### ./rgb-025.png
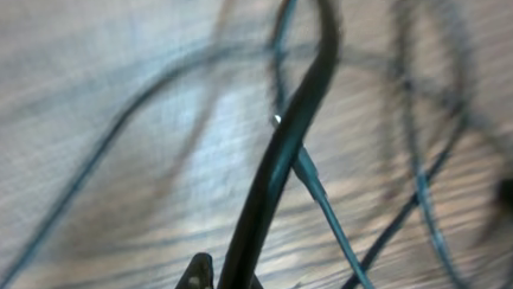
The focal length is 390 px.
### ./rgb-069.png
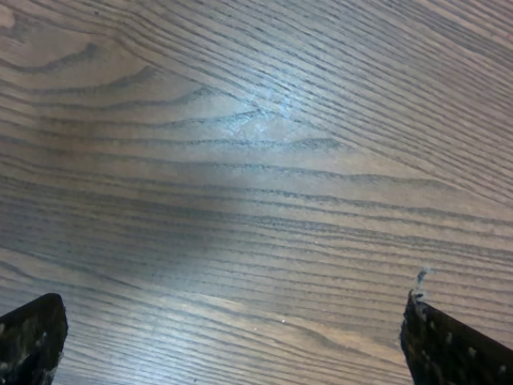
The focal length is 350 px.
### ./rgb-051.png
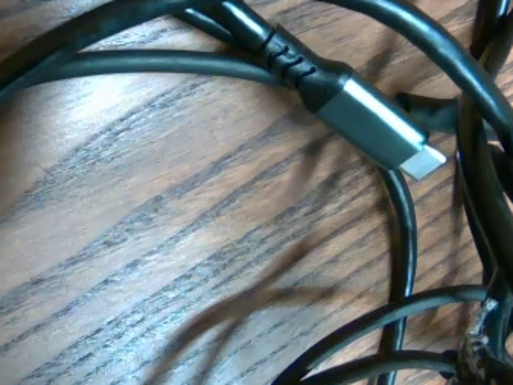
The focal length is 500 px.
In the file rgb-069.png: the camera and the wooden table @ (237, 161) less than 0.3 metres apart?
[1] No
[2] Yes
2
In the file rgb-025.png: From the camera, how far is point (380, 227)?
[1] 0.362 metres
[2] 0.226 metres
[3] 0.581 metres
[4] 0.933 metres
2
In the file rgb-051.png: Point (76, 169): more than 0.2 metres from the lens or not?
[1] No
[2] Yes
1
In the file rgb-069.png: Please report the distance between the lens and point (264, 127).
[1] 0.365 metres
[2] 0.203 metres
2
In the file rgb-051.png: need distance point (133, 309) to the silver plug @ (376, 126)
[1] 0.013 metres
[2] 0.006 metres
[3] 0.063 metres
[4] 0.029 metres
3
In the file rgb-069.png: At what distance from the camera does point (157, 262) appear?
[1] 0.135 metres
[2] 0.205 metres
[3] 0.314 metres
2
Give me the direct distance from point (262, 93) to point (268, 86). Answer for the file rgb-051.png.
0.002 metres
